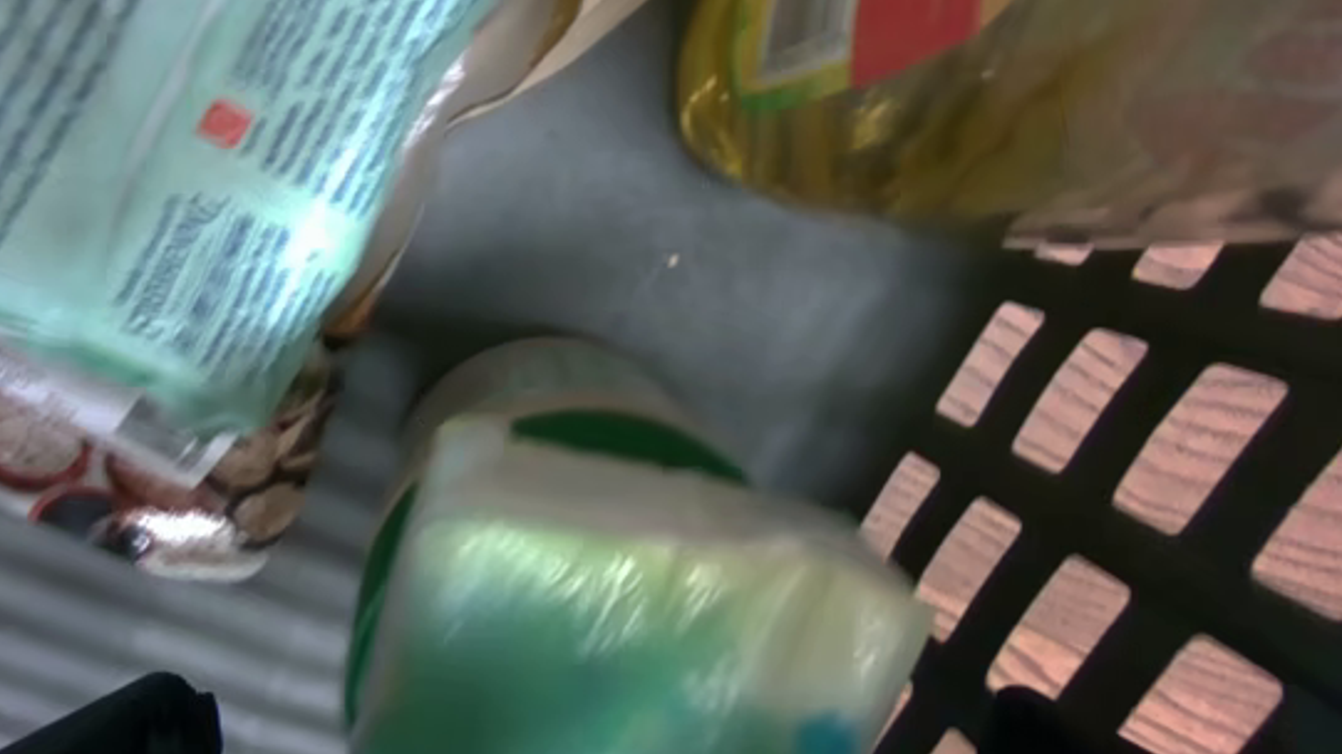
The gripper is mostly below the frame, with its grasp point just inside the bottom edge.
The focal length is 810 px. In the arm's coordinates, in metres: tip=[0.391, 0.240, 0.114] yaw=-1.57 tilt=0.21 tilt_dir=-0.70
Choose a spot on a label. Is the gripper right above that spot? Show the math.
Label: at (827, 40)
Going straight down, the gripper lands at: (576, 723)
Offset right in the image ~ 0.034 m
Offset up in the image ~ 0.079 m
Image right, in the arm's axes = (cos(yaw), sin(yaw)) = (cos(-1.57), sin(-1.57)) = (0.001, -1.000)
Image up, in the arm's axes = (-sin(yaw), cos(yaw)) = (1.000, 0.001)
Move = offset right * image right + offset up * image up = 0.034 * (0.001, -1.000) + 0.079 * (1.000, 0.001) = (0.079, -0.034) m
New position = tip + move = (0.391, 0.240) + (0.079, -0.034) = (0.470, 0.206) m
Distance to move = sqrt(0.079**2 + (-0.034)**2) = 0.086 m
Lined up (within 0.02 m)? 0.086 >= 0.02, so no
